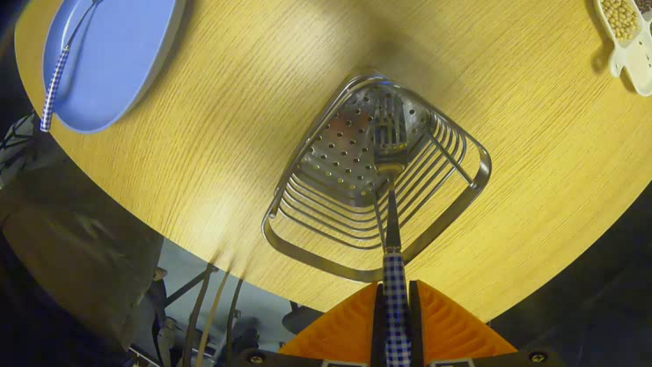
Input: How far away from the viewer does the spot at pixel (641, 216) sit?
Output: approximately 333 mm
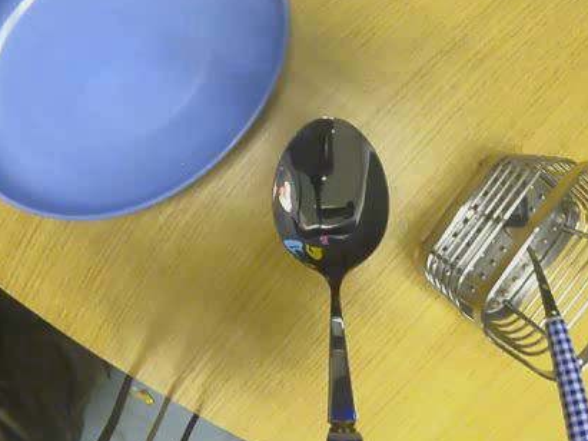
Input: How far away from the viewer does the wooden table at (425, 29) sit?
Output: approximately 254 mm
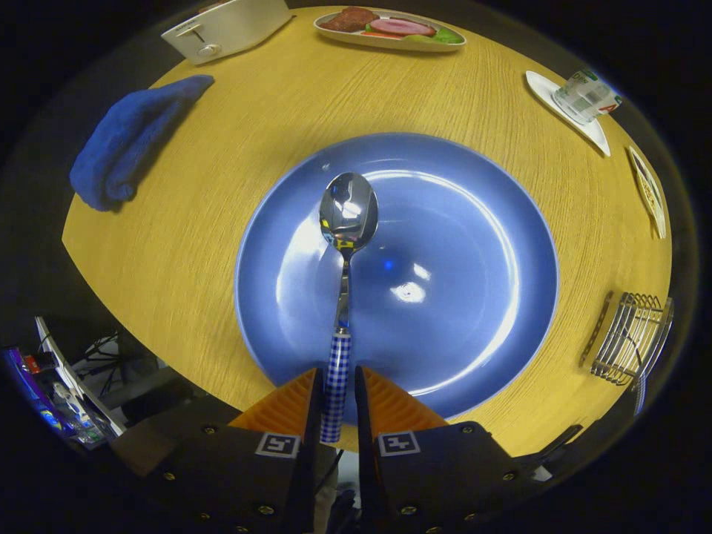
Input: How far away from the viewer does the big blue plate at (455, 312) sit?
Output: approximately 148 mm
